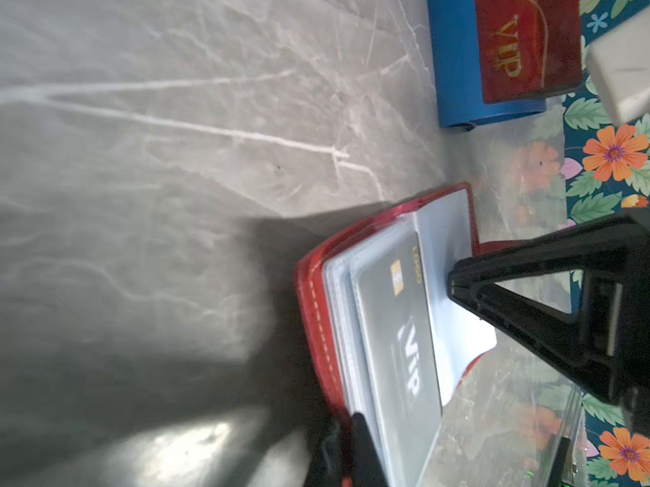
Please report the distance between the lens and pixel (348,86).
The camera sees pixel (348,86) at a depth of 126 mm.

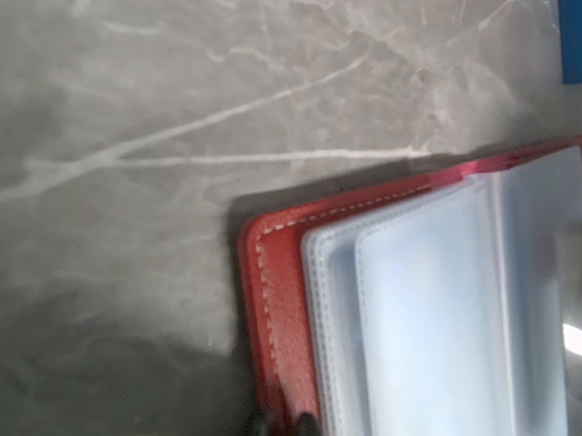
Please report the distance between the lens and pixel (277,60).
The camera sees pixel (277,60) at a depth of 97 mm.

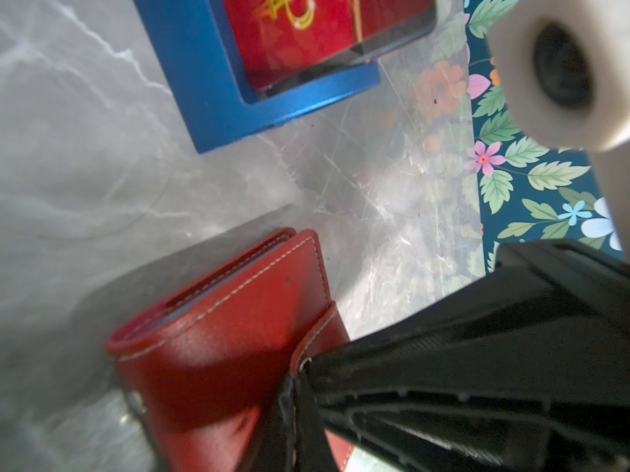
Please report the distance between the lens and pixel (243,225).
The camera sees pixel (243,225) at a depth of 95 mm.

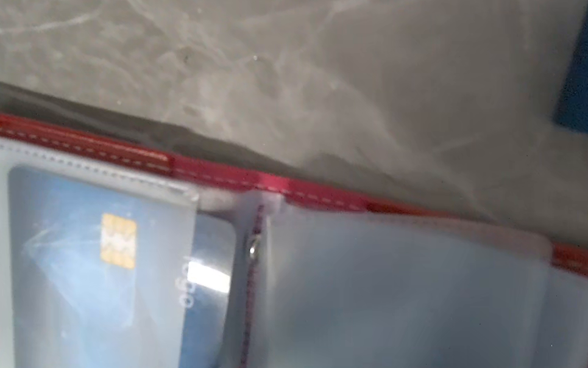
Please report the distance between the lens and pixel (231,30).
The camera sees pixel (231,30) at a depth of 83 mm.

